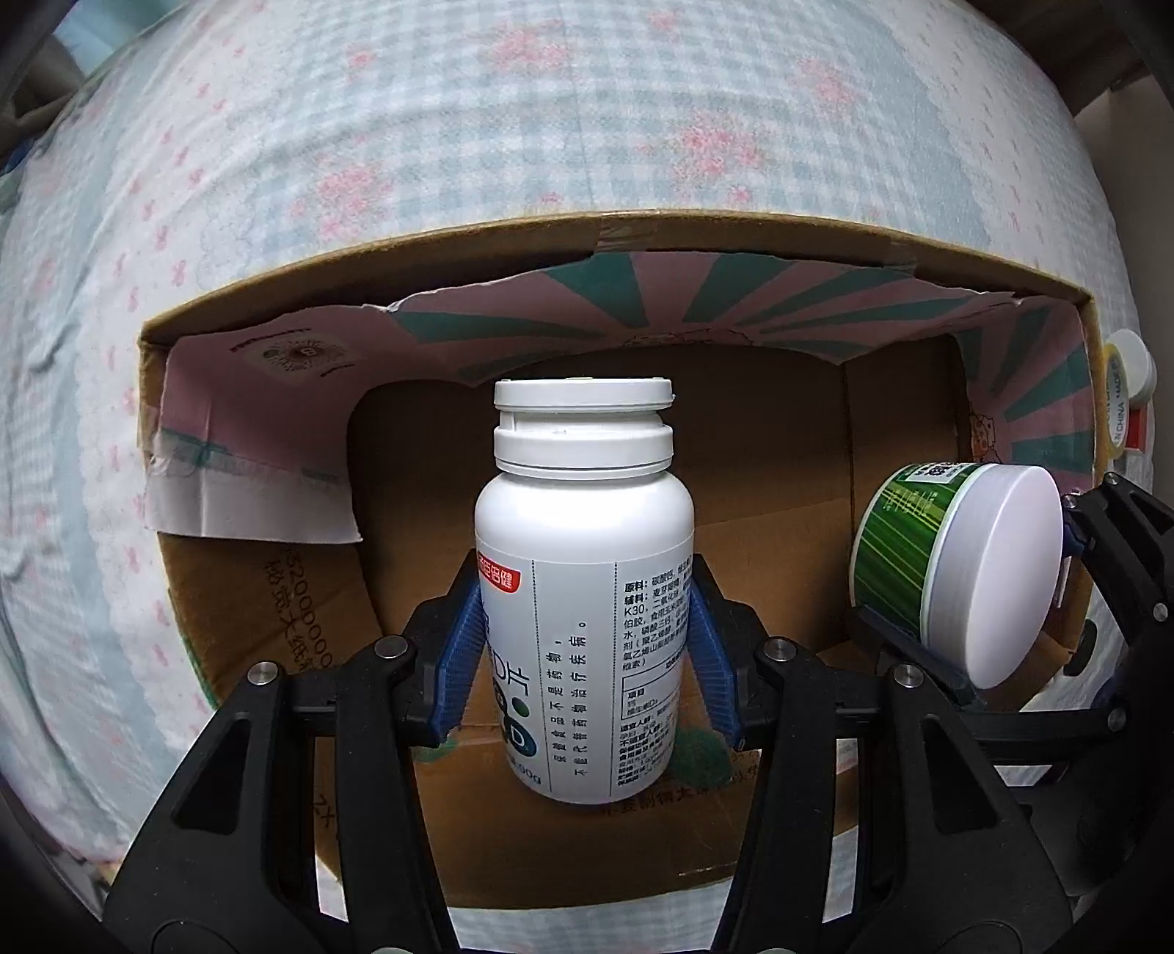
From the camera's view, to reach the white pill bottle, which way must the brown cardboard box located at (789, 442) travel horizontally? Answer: left
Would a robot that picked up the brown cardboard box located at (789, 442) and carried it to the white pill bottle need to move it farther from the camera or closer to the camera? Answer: closer
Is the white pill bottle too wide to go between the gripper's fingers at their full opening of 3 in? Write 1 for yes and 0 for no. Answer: 0
